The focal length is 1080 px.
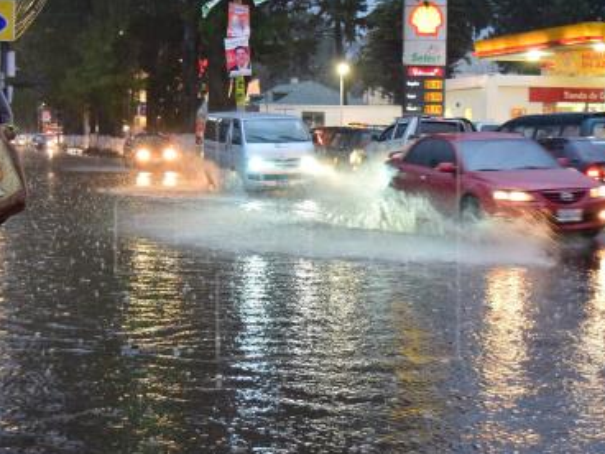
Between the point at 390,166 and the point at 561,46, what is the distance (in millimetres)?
26771

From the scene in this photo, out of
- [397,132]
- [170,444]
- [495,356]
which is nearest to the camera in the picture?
[170,444]

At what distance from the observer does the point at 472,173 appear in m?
15.2

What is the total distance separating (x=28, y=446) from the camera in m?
5.38

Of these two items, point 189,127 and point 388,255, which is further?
point 189,127

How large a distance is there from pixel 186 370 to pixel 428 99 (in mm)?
30138

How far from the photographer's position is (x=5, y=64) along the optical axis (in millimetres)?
58577

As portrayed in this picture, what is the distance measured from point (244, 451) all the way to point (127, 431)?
697mm

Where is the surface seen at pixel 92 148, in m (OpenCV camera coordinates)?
(-14.07, -5.25, 71.87)

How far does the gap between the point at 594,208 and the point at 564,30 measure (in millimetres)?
27276

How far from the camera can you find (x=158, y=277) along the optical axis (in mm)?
11384

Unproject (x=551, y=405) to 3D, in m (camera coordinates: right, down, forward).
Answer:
(1.46, 1.05, 6.40)

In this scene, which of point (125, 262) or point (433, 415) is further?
point (125, 262)

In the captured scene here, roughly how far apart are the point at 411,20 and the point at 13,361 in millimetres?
29920

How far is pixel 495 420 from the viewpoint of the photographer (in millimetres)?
6060

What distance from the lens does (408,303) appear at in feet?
32.6

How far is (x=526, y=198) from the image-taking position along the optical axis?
14.4 m

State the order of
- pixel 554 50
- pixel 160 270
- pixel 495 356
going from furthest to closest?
pixel 554 50 > pixel 160 270 > pixel 495 356

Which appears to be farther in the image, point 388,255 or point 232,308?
point 388,255

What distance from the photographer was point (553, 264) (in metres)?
13.0

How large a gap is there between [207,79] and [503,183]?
29570 millimetres

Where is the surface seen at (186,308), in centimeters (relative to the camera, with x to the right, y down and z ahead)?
(-102, 72, 946)

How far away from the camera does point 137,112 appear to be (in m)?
73.5
